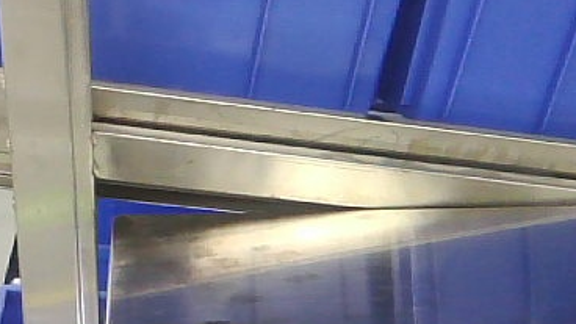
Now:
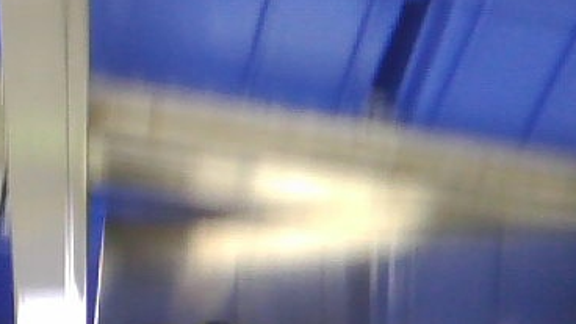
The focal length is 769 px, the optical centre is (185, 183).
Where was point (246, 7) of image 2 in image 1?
[245, 10]
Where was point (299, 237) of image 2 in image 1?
[315, 227]
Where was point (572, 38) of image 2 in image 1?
[574, 23]
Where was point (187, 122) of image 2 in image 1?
[192, 122]
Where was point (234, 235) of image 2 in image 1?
[247, 227]
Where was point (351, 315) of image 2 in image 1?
[375, 291]
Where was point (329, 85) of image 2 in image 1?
[334, 87]
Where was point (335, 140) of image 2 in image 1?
[344, 133]
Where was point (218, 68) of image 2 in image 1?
[220, 74]
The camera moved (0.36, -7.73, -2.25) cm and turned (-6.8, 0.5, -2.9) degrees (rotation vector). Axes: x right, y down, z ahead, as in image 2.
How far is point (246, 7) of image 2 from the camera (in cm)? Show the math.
Same point in image 1: (245, 10)
Lens distortion: small
With the camera's turn undone = (245, 10) rotated by (6.8, -0.5, 2.9) degrees = (252, -86)
Shift in y = -86 - 7 = -93 px
Pixels from centre = -86 - 183 = -269 px
Depth = (focal length · move down - pixels from centre · move ahead) / shift = (769 · (-7.73) - (-269) · (-2.25)) / (-93) = (-5944.37 - 605.25) / (-93) = -6549.62 / (-93) = 70.4 cm
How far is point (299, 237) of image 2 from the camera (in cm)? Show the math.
Same point in image 1: (315, 227)
Lens distortion: small
With the camera's turn undone = (315, 227) rotated by (6.8, -0.5, 2.9) degrees = (308, 142)
Shift in y = 142 - 237 = -95 px
Pixels from centre = 142 - 183 = -41 px
Depth = (focal length · move down - pixels from centre · move ahead) / shift = (769 · (-7.73) - (-41) · (-2.25)) / (-95) = (-5944.37 - 92.25) / (-95) = -6036.62 / (-95) = 63.5 cm
